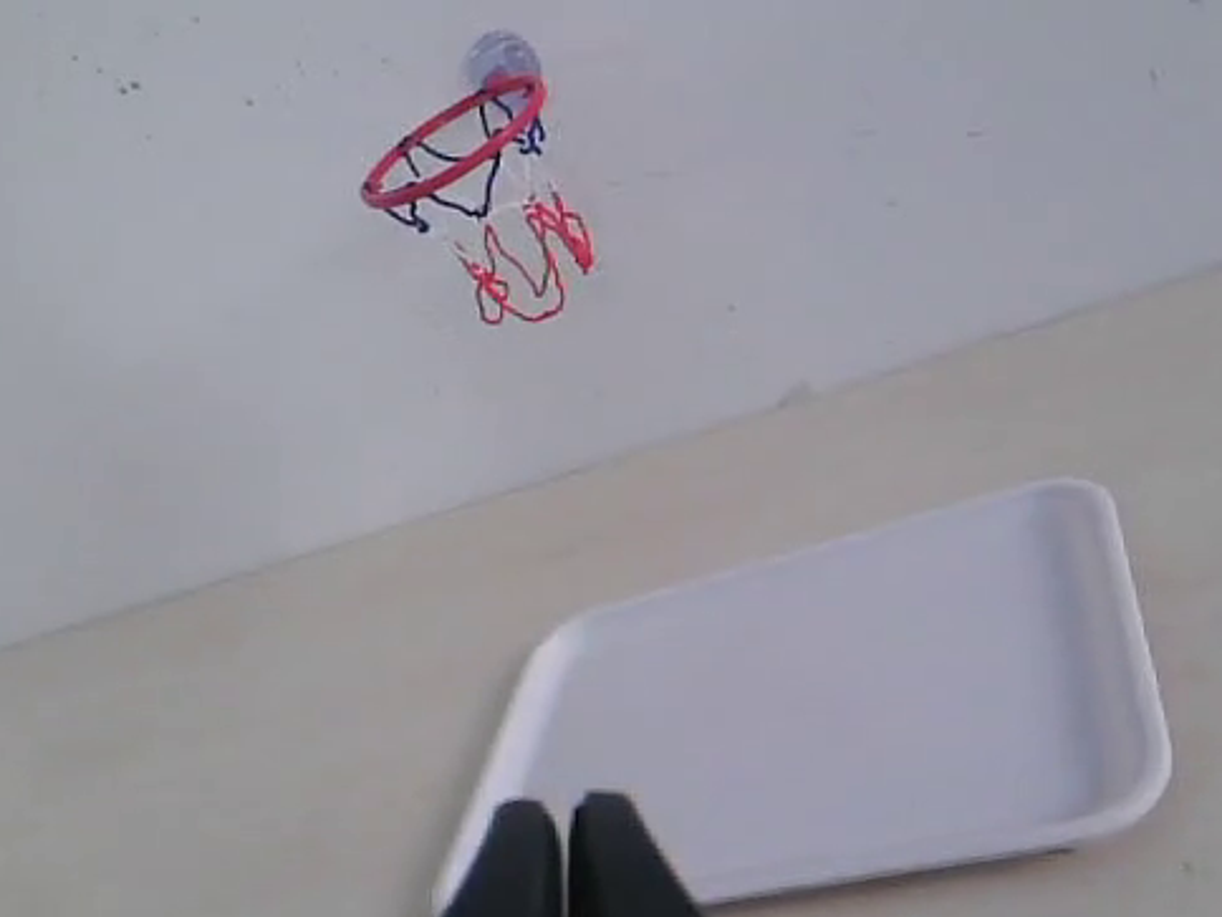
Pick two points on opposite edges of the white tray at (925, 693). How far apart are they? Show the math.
Physical size ≈ 26.5 cm
Edges: (473, 800), (1145, 644)
Size in pixels = sqrt((1145 - 473)^2 + (800 - 644)^2) = 690 px
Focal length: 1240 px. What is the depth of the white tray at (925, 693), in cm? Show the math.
Depth = focal length * physical size / size in pixels = 1240 * 26.5 / 690 = 47.6 cm
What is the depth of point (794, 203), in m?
0.656
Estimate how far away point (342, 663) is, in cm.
72.9
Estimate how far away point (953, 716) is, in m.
0.437
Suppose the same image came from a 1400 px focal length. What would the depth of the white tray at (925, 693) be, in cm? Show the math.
Depth = focal length * physical size / size in pixels = 1400 * 26.5 / 690 = 53.8 cm
